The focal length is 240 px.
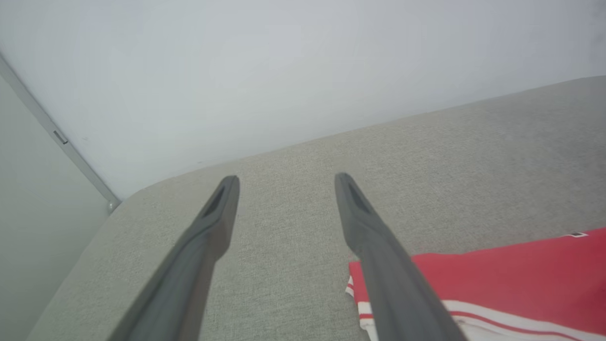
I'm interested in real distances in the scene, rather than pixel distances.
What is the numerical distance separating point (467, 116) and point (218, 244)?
492 millimetres

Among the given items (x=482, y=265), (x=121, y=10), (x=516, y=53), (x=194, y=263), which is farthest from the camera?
(x=516, y=53)

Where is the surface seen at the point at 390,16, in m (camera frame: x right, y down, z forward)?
(0.192, -0.338, 0.515)

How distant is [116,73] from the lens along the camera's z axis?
517 millimetres

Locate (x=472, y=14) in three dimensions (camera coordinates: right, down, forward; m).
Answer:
(0.387, -0.357, 0.527)

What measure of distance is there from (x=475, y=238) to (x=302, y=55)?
480 millimetres

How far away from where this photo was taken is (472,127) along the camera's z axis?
1.290 ft

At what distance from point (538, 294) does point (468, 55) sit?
1.961 feet

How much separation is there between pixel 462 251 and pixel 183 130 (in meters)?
0.624

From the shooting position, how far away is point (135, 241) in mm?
347

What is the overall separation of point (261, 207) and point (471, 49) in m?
0.629

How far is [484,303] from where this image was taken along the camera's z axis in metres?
0.184

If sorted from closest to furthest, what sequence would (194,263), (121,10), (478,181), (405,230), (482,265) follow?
(194,263) → (482,265) → (405,230) → (478,181) → (121,10)

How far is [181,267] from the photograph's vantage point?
0.067m

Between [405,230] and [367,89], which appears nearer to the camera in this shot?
[405,230]

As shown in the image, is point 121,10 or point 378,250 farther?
point 121,10

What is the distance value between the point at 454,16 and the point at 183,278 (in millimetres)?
706

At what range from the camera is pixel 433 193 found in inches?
11.51

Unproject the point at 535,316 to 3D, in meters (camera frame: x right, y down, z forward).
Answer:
(0.169, 0.106, 0.168)

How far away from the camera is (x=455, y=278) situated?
0.203 m

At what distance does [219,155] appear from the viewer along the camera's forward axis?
0.662 metres

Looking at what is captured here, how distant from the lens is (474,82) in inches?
24.40
